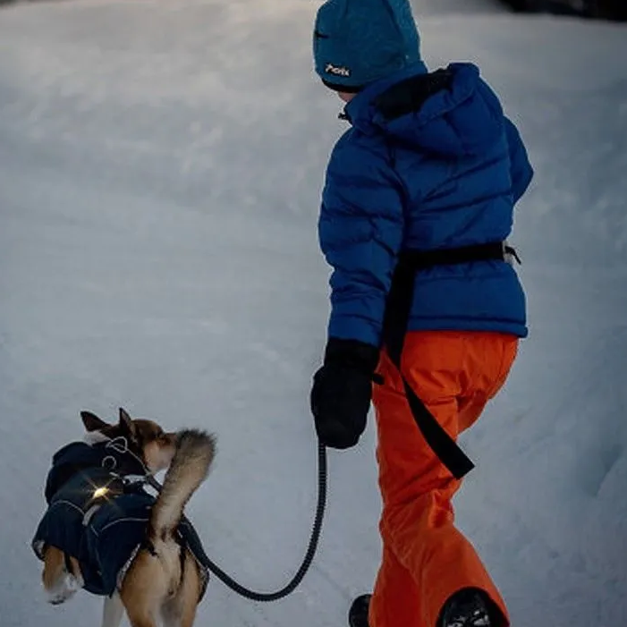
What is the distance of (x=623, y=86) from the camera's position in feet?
46.8

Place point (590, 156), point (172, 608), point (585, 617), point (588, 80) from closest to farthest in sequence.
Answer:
point (172, 608) → point (585, 617) → point (590, 156) → point (588, 80)

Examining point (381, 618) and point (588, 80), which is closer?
point (381, 618)

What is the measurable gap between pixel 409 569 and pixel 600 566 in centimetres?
127

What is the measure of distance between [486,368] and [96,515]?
1017mm

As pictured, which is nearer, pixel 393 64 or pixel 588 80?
pixel 393 64

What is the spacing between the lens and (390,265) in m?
4.41

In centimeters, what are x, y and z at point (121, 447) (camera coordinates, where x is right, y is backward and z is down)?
(-52, -503, 36)

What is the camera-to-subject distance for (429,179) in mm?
4458

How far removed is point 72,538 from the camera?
4635 mm

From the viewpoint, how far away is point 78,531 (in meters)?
4.61

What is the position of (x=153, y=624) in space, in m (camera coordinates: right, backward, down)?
(-0.37, -4.35, 0.72)

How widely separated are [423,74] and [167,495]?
46.1 inches

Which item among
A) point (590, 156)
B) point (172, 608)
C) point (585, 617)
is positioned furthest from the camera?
point (590, 156)

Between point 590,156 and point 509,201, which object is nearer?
point 509,201

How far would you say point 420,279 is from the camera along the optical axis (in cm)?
452

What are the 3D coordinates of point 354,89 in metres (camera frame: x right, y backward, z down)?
(0.10, -4.59, -0.54)

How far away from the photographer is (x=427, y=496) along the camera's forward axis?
4564 mm

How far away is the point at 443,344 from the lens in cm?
453

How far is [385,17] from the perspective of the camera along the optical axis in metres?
4.51

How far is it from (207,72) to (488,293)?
12.4 m

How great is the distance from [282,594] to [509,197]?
115 cm

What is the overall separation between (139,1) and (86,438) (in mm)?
16027
